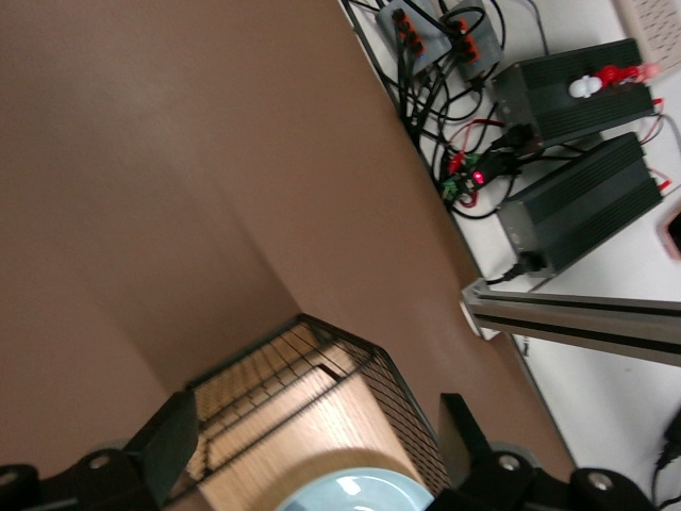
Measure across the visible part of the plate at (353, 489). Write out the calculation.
True size ≈ 10.5 cm
Opposite edges: (300, 489), (425, 489)
Size in the image = 425 - 300 = 125 px
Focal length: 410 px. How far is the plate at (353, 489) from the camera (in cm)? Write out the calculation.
Depth = focal length * true size / size in the image = 410 * 10.5 / 125 = 34.4 cm
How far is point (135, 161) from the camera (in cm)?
45.3
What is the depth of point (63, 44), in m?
0.436
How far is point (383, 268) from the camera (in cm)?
53.7
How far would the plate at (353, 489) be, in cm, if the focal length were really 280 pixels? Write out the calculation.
Depth = focal length * true size / size in the image = 280 * 10.5 / 125 = 23.5 cm
